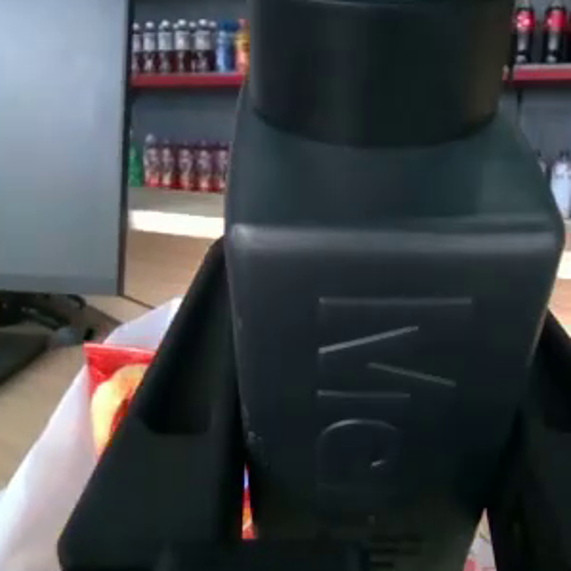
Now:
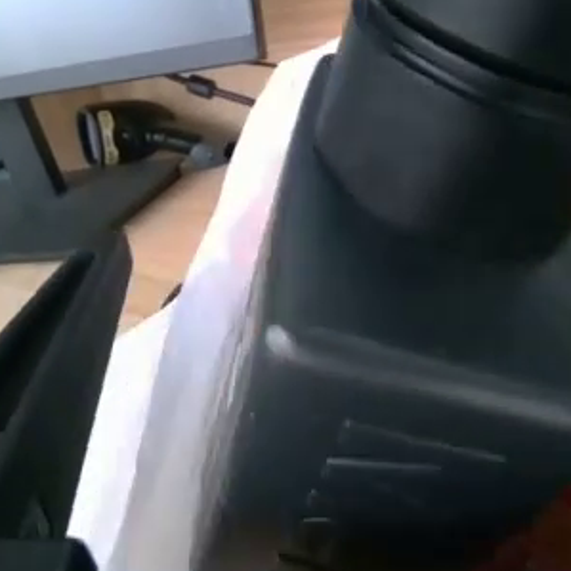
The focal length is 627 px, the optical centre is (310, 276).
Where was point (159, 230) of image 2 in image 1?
[18, 402]
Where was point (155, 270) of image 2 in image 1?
[13, 437]
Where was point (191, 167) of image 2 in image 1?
[56, 342]
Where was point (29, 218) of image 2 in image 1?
out of view
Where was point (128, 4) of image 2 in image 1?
[30, 239]
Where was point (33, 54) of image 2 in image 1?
out of view
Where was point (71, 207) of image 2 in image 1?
out of view
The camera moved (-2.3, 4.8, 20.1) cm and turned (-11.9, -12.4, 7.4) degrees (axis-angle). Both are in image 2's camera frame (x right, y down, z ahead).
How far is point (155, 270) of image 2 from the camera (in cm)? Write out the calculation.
Match in image 1: (13, 437)
Lens distortion: small
Corrected for the turn = (13, 437) rotated by (11.9, 12.4, -7.4) degrees = (185, 322)
Shift in y = 322 − 270 = 52 px
Pixels from centre = 322 − 276 = 46 px
Depth = (focal length × move down − pixels from centre × move ahead) / shift = (627 × 4.8 − 46 × 20.1) / 52 = (3009.6 − 924.6) / 52 = 2085 / 52 = 40.1 cm
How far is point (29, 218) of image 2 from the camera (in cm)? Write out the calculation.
Match in image 1: out of view, so can't triangulate
Depth ≈ 50.4 cm
